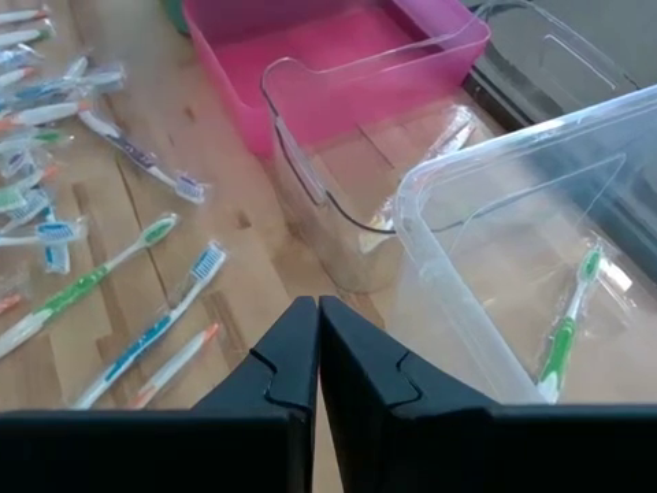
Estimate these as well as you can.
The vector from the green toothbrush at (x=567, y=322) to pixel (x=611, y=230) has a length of 10 cm.
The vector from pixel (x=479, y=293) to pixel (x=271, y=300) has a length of 16 cm.
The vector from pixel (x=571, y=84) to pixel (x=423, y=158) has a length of 13 cm.
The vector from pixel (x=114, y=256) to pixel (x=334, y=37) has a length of 35 cm.
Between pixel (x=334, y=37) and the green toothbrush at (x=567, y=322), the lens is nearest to the green toothbrush at (x=567, y=322).
